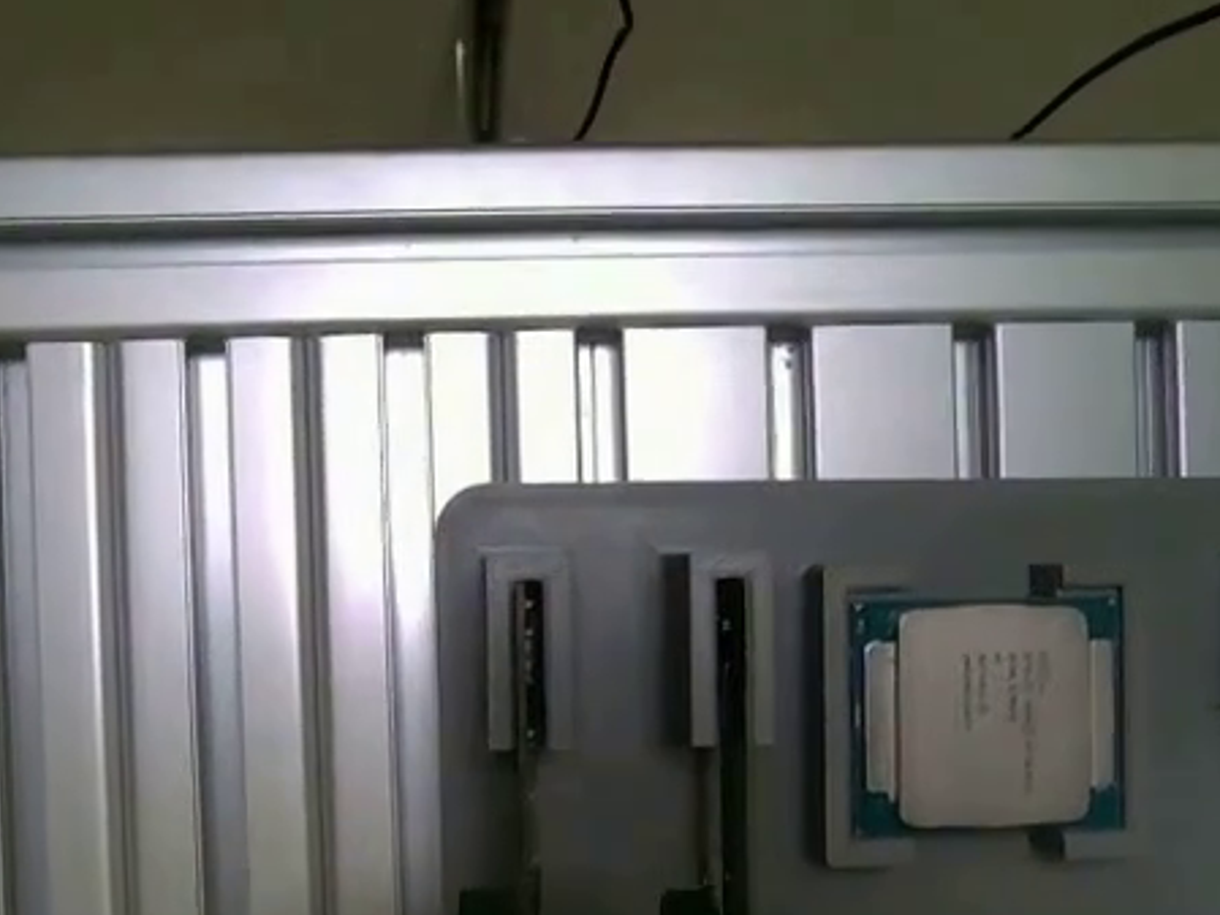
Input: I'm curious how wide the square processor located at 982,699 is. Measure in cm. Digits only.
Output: 5.1
